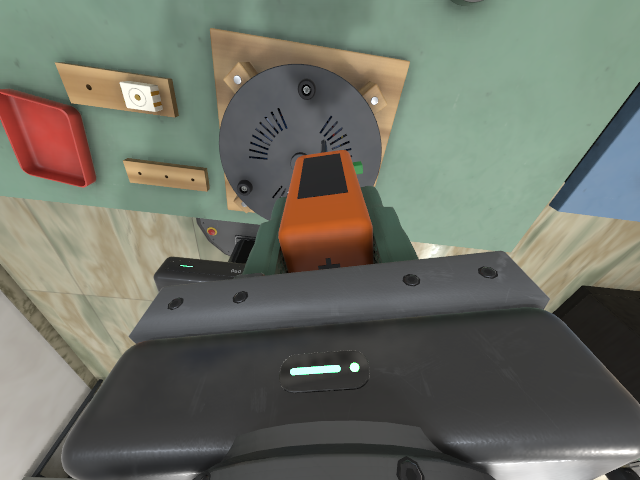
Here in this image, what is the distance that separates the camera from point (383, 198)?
0.47 m

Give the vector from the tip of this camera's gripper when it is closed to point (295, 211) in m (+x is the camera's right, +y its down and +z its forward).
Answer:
(-0.016, 0.009, -0.046)

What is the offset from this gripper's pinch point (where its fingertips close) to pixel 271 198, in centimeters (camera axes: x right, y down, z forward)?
(-8.0, -4.2, 22.3)

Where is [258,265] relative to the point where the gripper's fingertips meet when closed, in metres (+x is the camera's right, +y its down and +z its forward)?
(-0.030, 0.034, -0.057)

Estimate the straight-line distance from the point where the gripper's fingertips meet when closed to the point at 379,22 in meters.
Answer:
0.32

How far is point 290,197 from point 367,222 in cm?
4.7

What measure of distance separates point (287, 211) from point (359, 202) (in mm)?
34

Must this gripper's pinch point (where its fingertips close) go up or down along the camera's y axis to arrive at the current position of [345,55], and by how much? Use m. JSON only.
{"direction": "up", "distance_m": 0.228}

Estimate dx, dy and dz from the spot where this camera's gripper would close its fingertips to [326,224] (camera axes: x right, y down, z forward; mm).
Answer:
(-2, 16, -58)

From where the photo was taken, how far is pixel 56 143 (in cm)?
41.4

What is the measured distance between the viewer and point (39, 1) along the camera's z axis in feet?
1.03

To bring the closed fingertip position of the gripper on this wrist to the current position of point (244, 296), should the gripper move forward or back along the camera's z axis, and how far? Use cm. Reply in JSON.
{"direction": "back", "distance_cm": 8.8}

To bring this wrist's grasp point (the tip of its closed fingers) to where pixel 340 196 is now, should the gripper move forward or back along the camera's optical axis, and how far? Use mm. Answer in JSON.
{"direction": "back", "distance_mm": 40}

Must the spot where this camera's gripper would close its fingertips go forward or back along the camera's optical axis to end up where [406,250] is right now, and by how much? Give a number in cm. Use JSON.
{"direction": "back", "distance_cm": 6.3}

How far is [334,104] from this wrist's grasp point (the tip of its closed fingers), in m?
0.21

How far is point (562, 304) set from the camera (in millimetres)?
1888

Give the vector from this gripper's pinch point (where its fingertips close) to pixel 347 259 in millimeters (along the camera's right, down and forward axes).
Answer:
(8, 32, -51)

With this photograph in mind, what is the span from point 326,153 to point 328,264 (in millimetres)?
101

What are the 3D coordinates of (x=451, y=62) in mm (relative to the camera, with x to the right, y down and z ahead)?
(186, -251, 349)

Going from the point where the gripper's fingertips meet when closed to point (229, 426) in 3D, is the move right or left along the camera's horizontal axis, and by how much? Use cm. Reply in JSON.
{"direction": "left", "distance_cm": 2.1}
